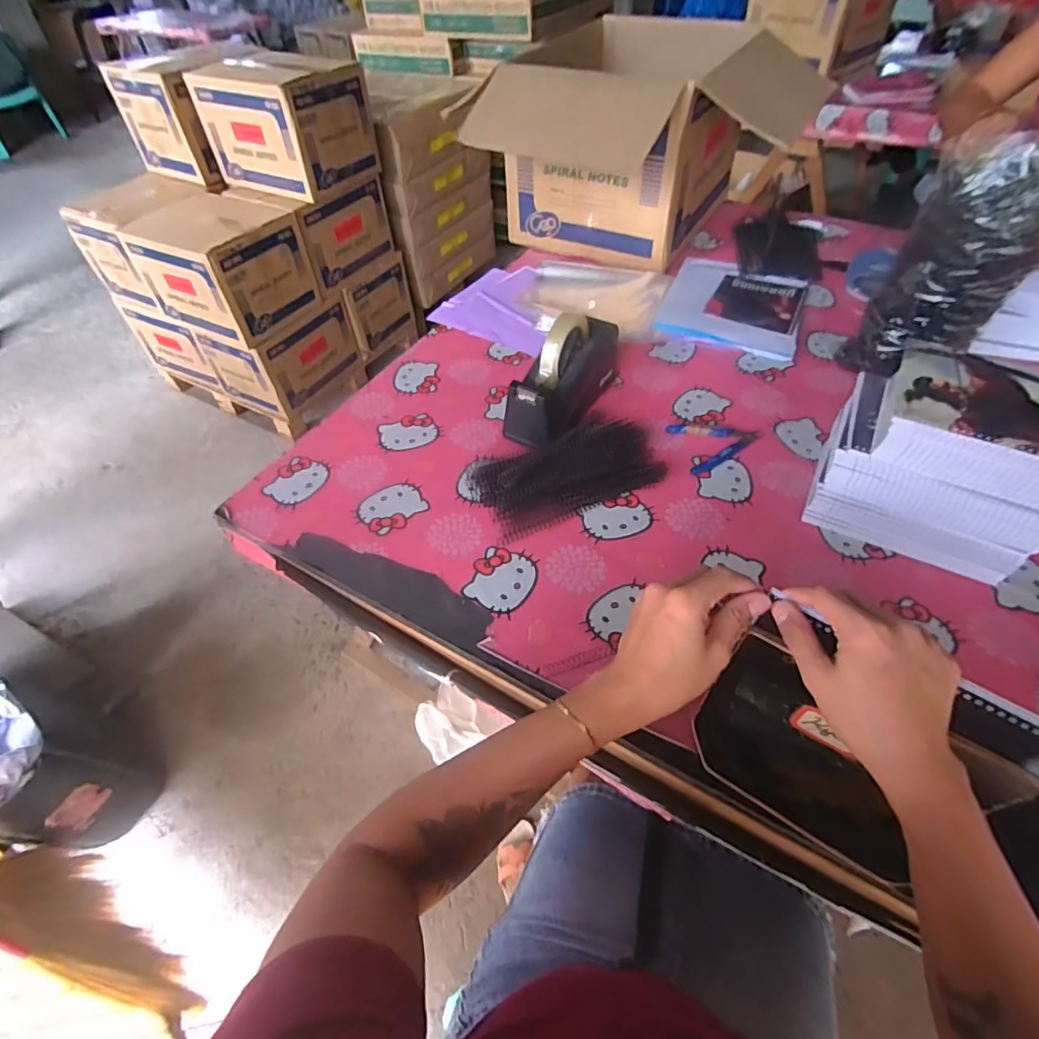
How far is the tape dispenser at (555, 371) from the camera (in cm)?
73.2
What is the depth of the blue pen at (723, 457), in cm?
70.6
